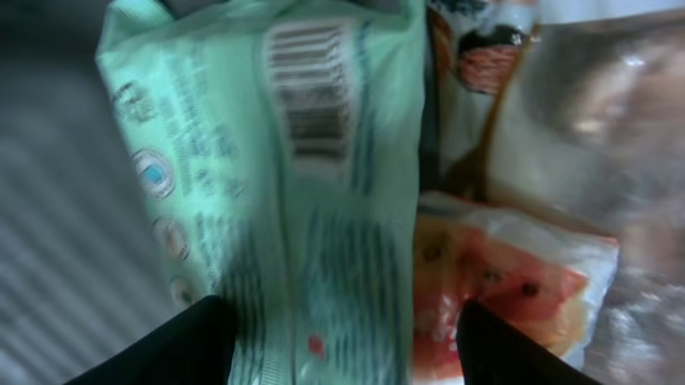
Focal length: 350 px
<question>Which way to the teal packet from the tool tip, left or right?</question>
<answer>left</answer>
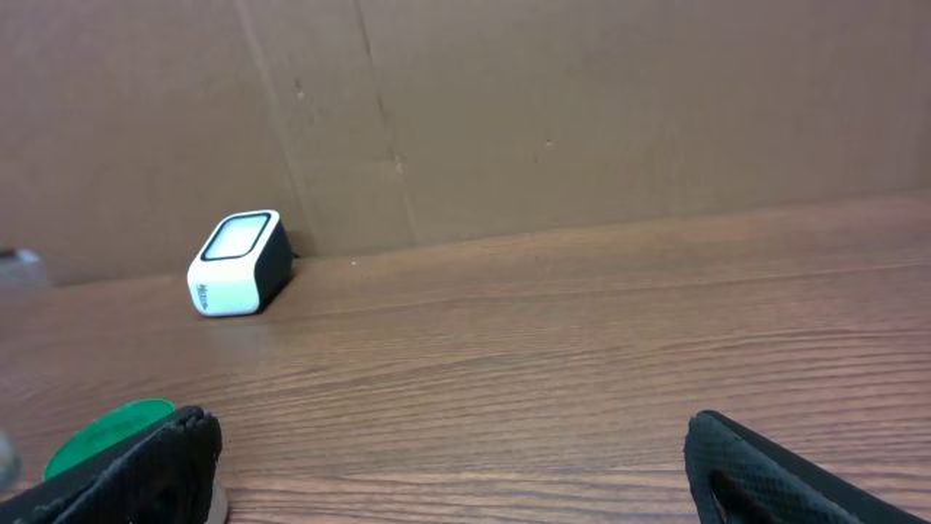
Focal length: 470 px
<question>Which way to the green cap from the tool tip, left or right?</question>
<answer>left</answer>
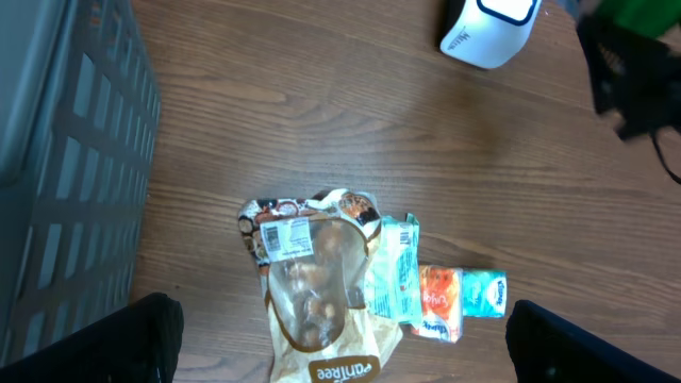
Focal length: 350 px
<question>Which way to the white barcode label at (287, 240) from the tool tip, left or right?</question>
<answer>left</answer>
